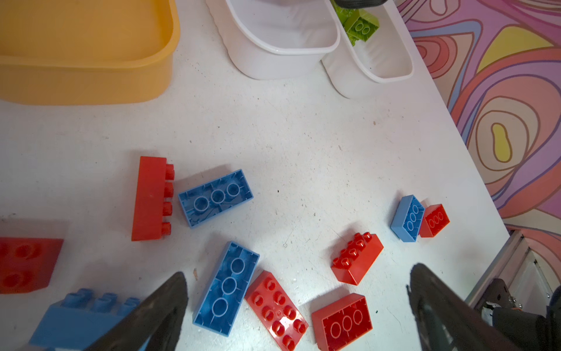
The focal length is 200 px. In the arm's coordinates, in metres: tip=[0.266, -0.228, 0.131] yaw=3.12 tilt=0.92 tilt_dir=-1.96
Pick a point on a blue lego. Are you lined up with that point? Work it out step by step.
Blue lego: pixel (215, 313)
Where the gripper would land if lowered straight down: (232, 271)
Error right in the picture ≈ -0.012 m
Error up in the picture ≈ -0.029 m
Picture right, in the arm's axes = (cos(yaw), sin(yaw)) = (cos(3.12), sin(3.12)) = (-1.000, 0.022)
Picture up, in the arm's axes = (-sin(yaw), cos(yaw)) = (-0.022, -1.000)
Move = error right · picture right + error up · picture up = -0.012 · (-1.000, 0.022) + (-0.029) · (-0.022, -1.000) = (0.013, 0.029) m
Target = tip + move = (0.266, -0.228) + (0.013, 0.029) = (0.279, -0.199) m
Length of the move = √(0.013² + 0.029²) = 0.032 m
Lined up (within 0.02 m)? 0.032 ≥ 0.02, so no
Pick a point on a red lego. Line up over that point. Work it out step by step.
Red lego: pixel (283, 321)
Where the gripper would land if lowered straight down: (232, 271)
Error right in the picture ≈ 0.052 m
Error up in the picture ≈ -0.042 m
Picture right, in the arm's axes = (cos(yaw), sin(yaw)) = (cos(3.12), sin(3.12)) = (-1.000, 0.022)
Picture up, in the arm's axes = (-sin(yaw), cos(yaw)) = (-0.022, -1.000)
Move = error right · picture right + error up · picture up = 0.052 · (-1.000, 0.022) + (-0.042) · (-0.022, -1.000) = (-0.051, 0.043) m
Target = tip + move = (0.266, -0.228) + (-0.051, 0.043) = (0.215, -0.185) m
Length of the move = √((-0.051)² + 0.043²) = 0.067 m
Lined up before the move (within 0.02 m)? 0.067 ≥ 0.02, so no
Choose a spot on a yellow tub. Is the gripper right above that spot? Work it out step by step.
Yellow tub: pixel (84, 51)
Where the gripper would land if lowered straight down: (232, 271)
Error right in the picture ≈ -0.158 m
Error up in the picture ≈ 0.189 m
Picture right, in the arm's axes = (cos(yaw), sin(yaw)) = (cos(3.12), sin(3.12)) = (-1.000, 0.022)
Picture up, in the arm's axes = (-sin(yaw), cos(yaw)) = (-0.022, -1.000)
Move = error right · picture right + error up · picture up = -0.158 · (-1.000, 0.022) + 0.189 · (-0.022, -1.000) = (0.154, -0.192) m
Target = tip + move = (0.266, -0.228) + (0.154, -0.192) = (0.420, -0.420) m
Length of the move = √(0.154² + (-0.192)²) = 0.246 m
Lined up (within 0.02 m)? 0.246 ≥ 0.02, so no
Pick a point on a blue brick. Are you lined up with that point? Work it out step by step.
Blue brick: pixel (408, 218)
Where the gripper would land if lowered straight down: (232, 271)
Error right in the picture ≈ 0.261 m
Error up in the picture ≈ 0.060 m
Picture right, in the arm's axes = (cos(yaw), sin(yaw)) = (cos(3.12), sin(3.12)) = (-1.000, 0.022)
Picture up, in the arm's axes = (-sin(yaw), cos(yaw)) = (-0.022, -1.000)
Move = error right · picture right + error up · picture up = 0.261 · (-1.000, 0.022) + 0.060 · (-0.022, -1.000) = (-0.262, -0.054) m
Target = tip + move = (0.266, -0.228) + (-0.262, -0.054) = (0.004, -0.282) m
Length of the move = √((-0.262)² + (-0.054)²) = 0.268 m
Lined up (within 0.02 m)? 0.268 ≥ 0.02, so no
